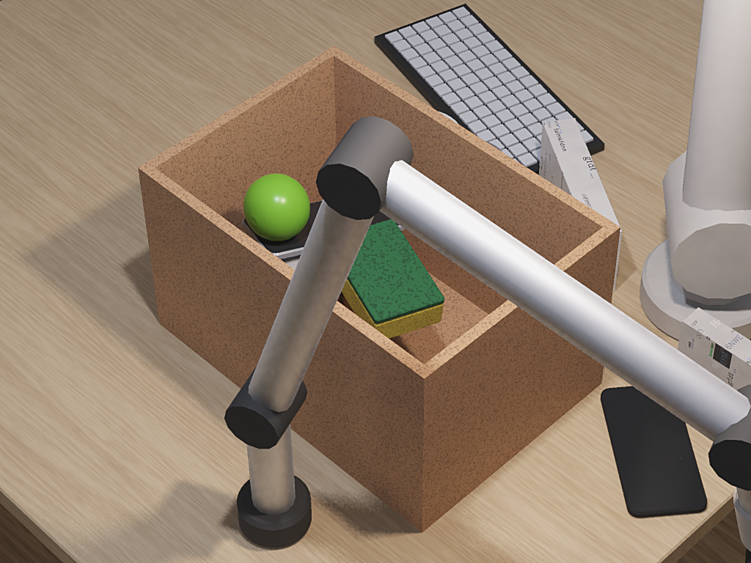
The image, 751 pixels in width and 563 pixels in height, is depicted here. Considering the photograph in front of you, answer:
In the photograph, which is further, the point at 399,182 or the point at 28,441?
the point at 28,441

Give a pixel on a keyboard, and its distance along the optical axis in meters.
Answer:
(479, 82), 2.142 meters

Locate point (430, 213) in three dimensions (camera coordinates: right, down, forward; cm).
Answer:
(4.0, -4.9, 131.8)

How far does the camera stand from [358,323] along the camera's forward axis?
159.9 centimetres

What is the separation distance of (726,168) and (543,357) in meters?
0.252

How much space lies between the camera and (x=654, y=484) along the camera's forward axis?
173.8 cm

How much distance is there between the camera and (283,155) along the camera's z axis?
1.885m

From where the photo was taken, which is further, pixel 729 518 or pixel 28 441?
pixel 729 518

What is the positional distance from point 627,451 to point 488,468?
138 mm

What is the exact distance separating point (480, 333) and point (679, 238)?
0.968 feet

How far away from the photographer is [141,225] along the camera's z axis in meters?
2.004

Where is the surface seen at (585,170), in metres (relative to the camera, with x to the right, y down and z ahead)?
(0.222, -0.117, 1.926)

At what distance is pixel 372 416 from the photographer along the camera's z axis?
1.660m

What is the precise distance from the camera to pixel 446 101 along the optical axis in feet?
6.951

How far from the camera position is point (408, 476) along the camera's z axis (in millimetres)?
1670

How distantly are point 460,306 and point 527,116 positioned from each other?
299 millimetres

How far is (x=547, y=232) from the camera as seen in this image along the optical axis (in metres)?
1.749
